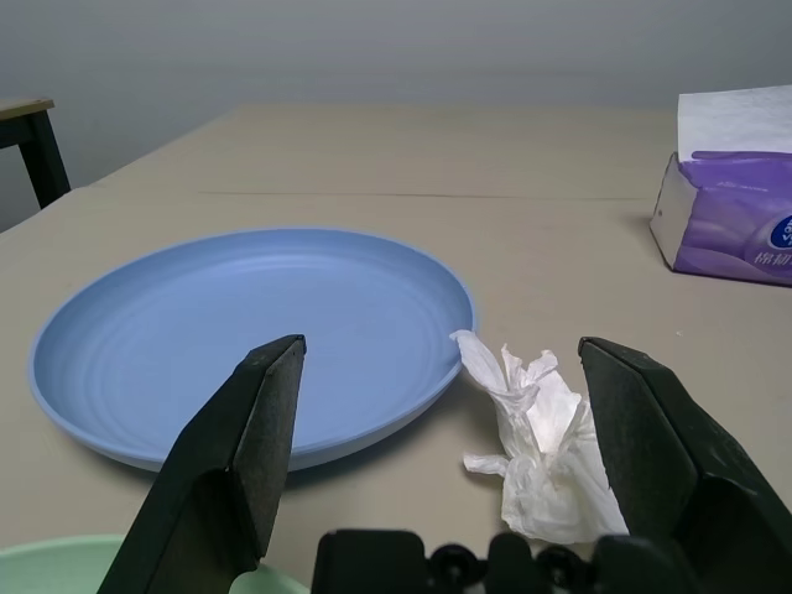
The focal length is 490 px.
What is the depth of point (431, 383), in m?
0.204
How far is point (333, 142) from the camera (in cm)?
64.7
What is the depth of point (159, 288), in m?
0.266
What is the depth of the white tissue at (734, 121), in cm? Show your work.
Physical size: about 4.0 cm
Opposite edges: (732, 90), (737, 150)
Size in pixels = sqrt((737 - 732)^2 + (150 - 90)^2) = 60 px
Depth = focal length * physical size / size in pixels = 490 * 4.0 / 60 = 32.7 cm
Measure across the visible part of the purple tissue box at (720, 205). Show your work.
Physical size: about 8.3 cm
Opposite edges: (720, 152), (720, 276)
Size in pixels = 276 - 152 = 124 px
